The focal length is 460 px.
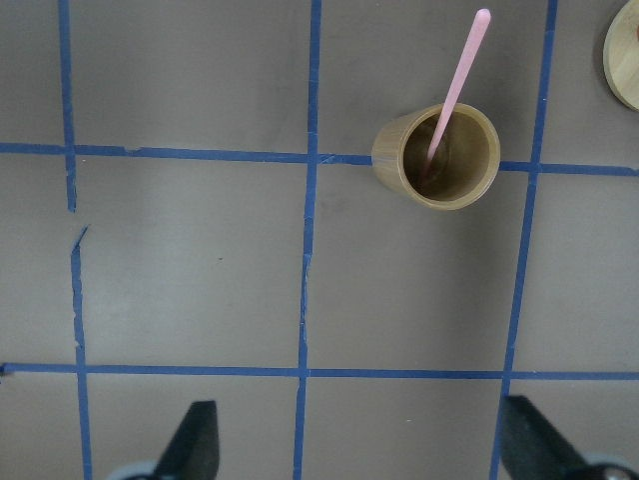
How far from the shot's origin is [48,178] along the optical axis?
0.473 metres

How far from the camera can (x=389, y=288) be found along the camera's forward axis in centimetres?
51.3

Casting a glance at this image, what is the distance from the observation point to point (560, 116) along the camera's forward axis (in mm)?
485

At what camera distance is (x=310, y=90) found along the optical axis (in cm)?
46.8

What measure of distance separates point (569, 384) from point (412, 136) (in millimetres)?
348

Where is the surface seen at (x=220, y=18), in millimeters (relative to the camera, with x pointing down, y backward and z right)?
(-215, -451, -99)

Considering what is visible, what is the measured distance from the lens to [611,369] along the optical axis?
54.5cm

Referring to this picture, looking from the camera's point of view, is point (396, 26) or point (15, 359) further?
point (15, 359)

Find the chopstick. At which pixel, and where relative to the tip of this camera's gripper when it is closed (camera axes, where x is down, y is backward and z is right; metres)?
(454, 84), offset (-0.166, -0.162, 0.081)

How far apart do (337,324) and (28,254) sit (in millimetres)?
338

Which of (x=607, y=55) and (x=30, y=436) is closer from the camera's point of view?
(x=607, y=55)

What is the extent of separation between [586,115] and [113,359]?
0.574 m

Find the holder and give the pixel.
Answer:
(439, 154)

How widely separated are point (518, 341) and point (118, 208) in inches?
18.28

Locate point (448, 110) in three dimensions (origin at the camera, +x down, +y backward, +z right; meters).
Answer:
(-0.097, -0.349, 0.096)

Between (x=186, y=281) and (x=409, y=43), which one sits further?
(x=186, y=281)

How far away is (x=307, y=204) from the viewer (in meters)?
0.491

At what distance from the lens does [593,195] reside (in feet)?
1.651

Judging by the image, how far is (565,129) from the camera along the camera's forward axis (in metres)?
0.488
